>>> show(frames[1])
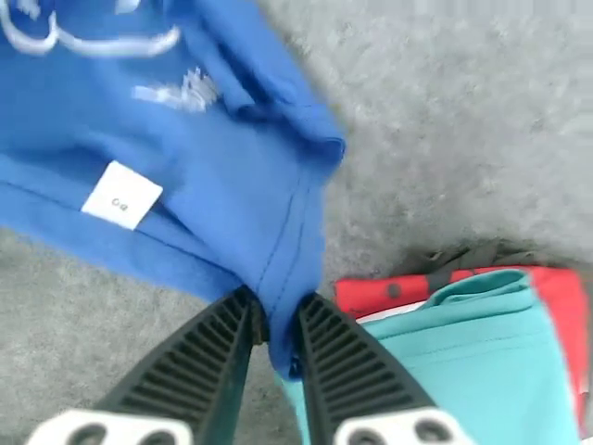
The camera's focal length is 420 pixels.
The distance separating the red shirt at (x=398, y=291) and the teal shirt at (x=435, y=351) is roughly 4.7 centimeters.
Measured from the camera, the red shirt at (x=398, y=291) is 24.9 centimeters away.
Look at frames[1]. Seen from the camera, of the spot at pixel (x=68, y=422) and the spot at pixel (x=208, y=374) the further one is the spot at pixel (x=208, y=374).
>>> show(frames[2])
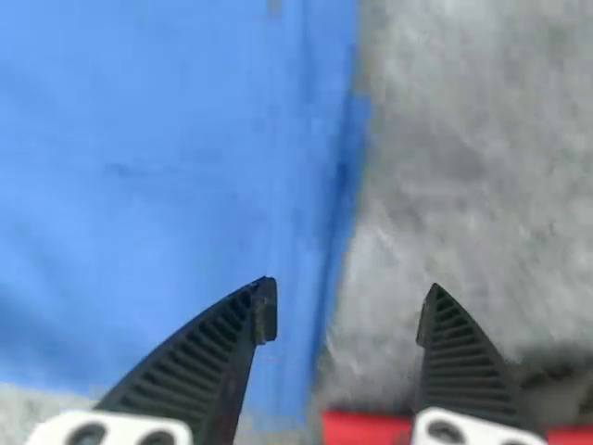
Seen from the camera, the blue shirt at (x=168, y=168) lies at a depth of 15.0 centimeters.
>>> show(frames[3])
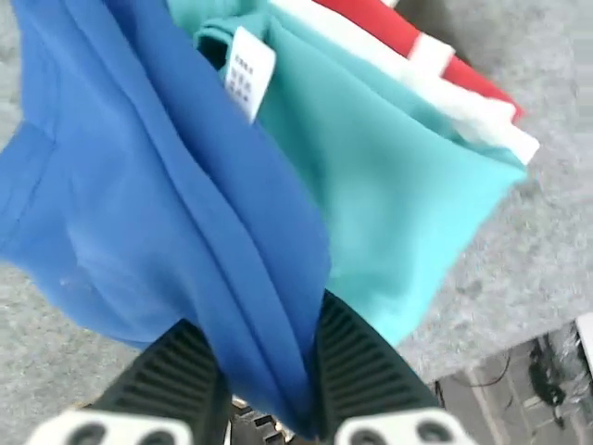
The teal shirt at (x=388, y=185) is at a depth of 16.3 centimeters.
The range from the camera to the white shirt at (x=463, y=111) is 17.7 centimeters.
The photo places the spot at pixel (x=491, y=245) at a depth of 26.9 centimeters.
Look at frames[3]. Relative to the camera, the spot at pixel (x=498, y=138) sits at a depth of 16.7 centimeters.
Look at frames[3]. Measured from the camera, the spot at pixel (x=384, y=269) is 17.2 centimeters away.
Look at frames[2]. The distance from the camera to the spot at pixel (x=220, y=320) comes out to 10.7 centimeters.
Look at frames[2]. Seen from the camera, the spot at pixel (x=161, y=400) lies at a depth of 8.2 centimeters.
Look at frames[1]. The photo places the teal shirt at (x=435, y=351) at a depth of 20.9 centimeters.
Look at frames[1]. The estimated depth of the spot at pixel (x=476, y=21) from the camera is 27.2 centimeters.
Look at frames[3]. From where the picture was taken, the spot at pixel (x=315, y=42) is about 18.0 centimeters away.
